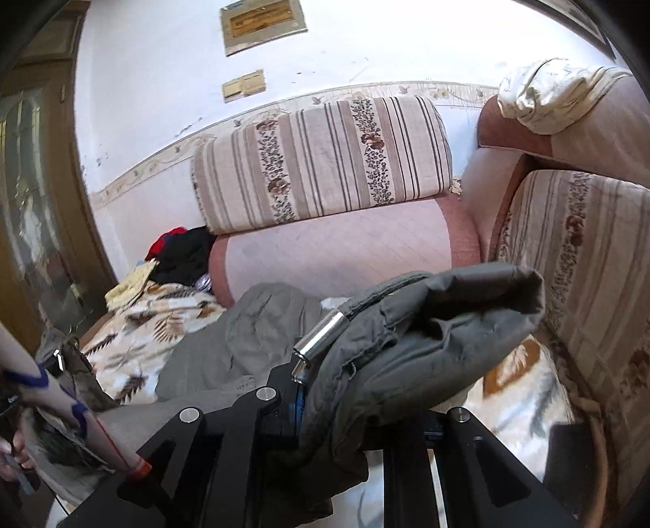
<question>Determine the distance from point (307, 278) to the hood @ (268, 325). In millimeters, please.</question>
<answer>about 303 mm</answer>
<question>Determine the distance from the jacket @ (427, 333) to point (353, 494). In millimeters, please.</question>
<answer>about 274 mm</answer>
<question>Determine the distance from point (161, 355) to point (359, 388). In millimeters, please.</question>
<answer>about 648 mm</answer>
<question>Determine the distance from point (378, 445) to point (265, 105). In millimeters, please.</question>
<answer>about 969 mm</answer>
